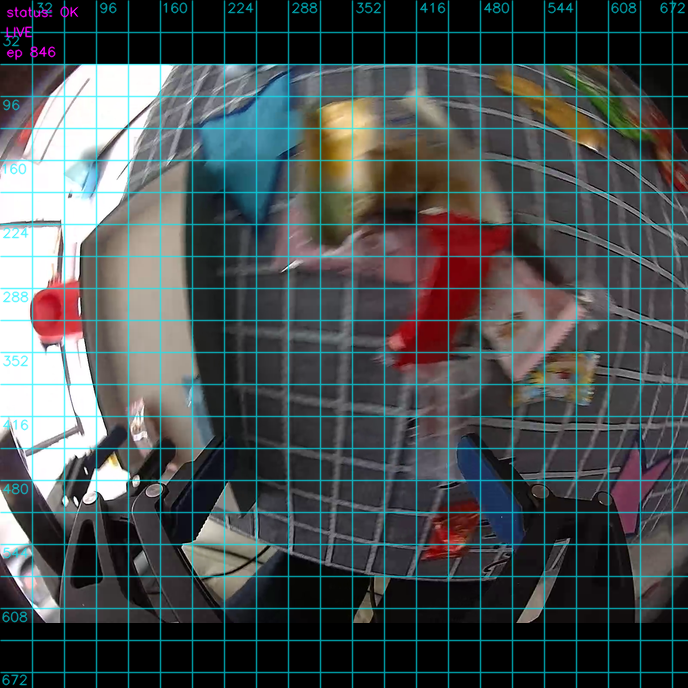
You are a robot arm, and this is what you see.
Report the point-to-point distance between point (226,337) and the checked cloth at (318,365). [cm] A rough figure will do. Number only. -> 9
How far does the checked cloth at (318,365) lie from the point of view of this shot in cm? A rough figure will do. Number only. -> 21
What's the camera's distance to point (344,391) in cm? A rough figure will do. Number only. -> 21
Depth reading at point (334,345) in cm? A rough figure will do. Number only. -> 20
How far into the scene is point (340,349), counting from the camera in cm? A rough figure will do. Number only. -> 20
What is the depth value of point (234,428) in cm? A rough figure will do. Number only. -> 23
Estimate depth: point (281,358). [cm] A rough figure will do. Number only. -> 22
